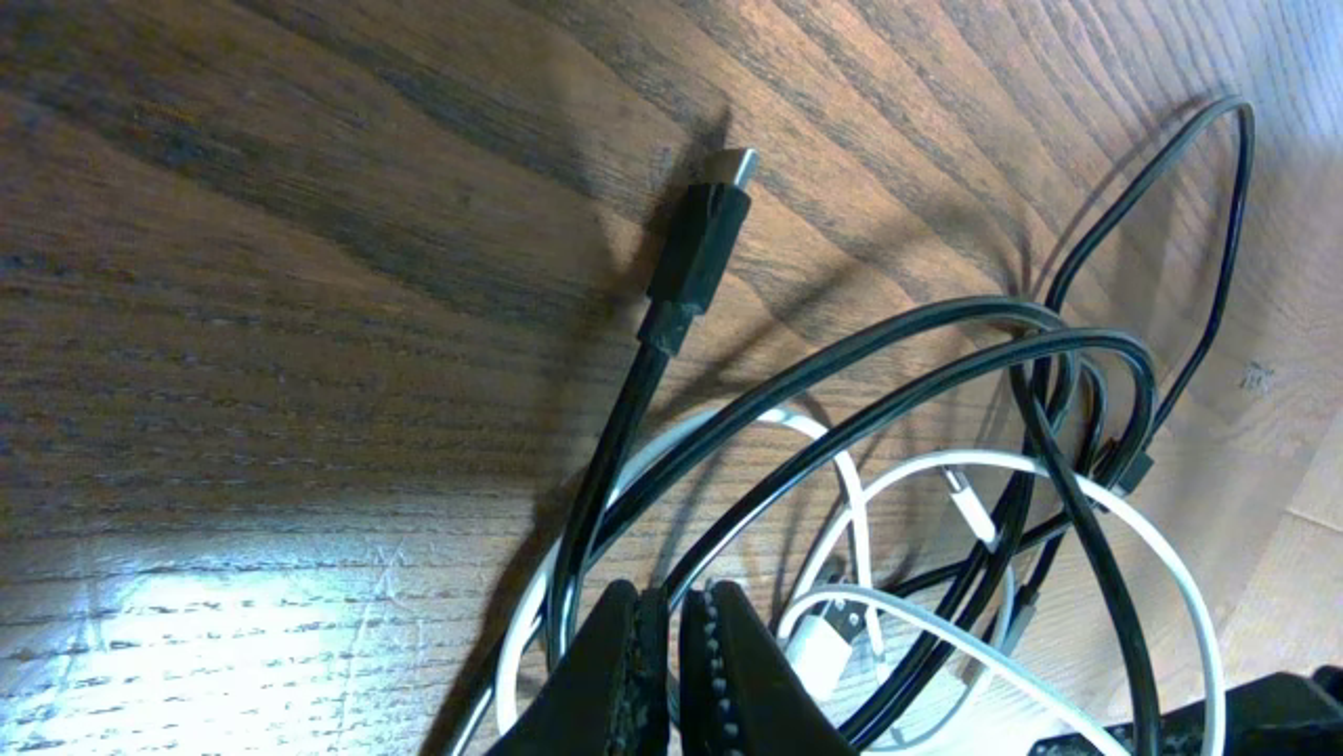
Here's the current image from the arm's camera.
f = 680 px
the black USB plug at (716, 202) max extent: 3.2 centimeters
